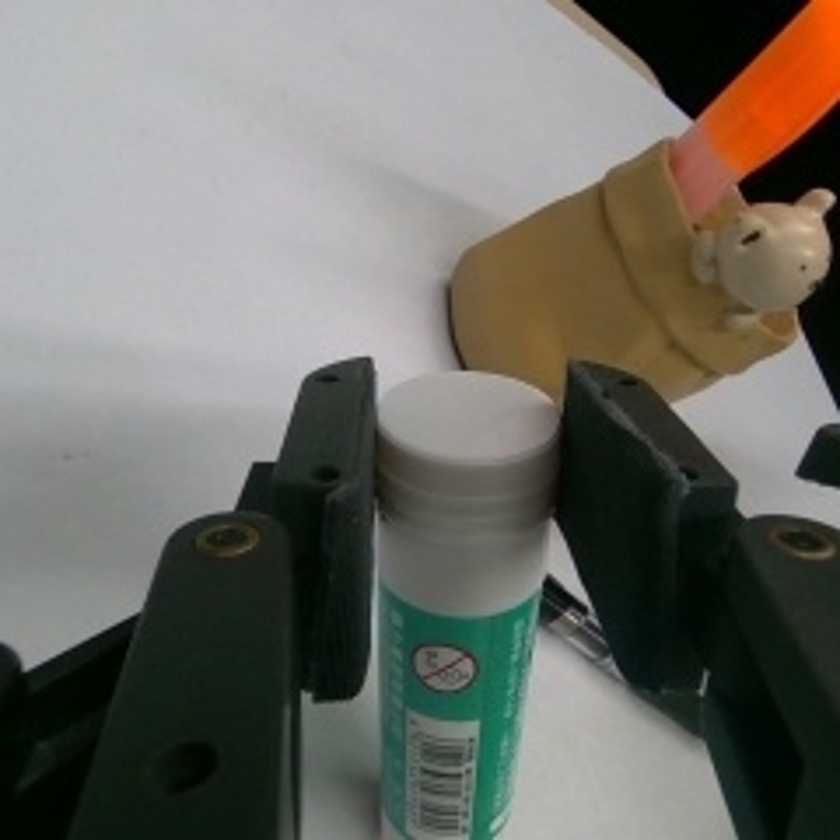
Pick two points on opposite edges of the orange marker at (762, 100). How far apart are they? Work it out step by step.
Physical size ≈ 2.0 cm
Opposite edges: (739, 77), (796, 134)
Size in pixels = √((796 − 739)² + (134 − 77)²) = 81 px
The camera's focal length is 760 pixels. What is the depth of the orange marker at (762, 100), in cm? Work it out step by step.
Depth = focal length × physical size ÷ size in pixels = 760 × 2.0 ÷ 81 = 18.8 cm
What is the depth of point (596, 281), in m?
0.206
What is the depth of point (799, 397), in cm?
47.8
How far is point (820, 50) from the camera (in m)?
0.171
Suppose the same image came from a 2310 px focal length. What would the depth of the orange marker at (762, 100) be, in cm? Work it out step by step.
Depth = focal length × physical size ÷ size in pixels = 2310 × 2.0 ÷ 81 = 57.0 cm
